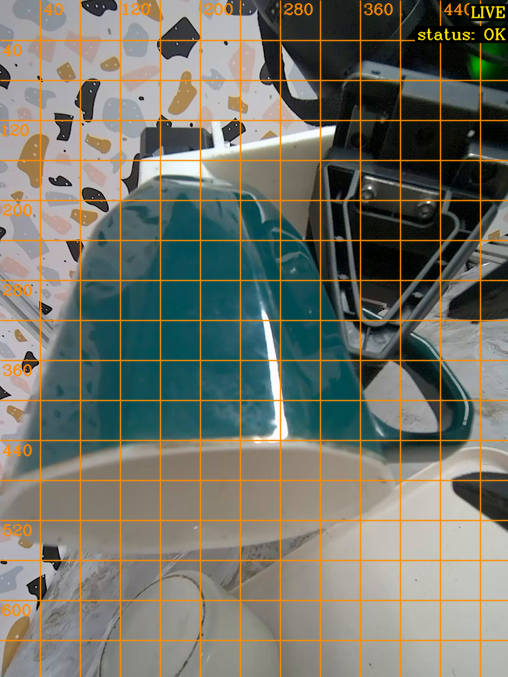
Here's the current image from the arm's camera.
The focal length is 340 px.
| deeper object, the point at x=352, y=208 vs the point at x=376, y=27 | The point at x=376, y=27 |
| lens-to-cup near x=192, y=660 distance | 15 cm |
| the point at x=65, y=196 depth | 63 cm |
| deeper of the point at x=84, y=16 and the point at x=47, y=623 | The point at x=84, y=16 |
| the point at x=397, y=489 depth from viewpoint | 27 cm |
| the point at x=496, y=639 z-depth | 16 cm |
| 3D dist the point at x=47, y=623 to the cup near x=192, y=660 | 29 cm |
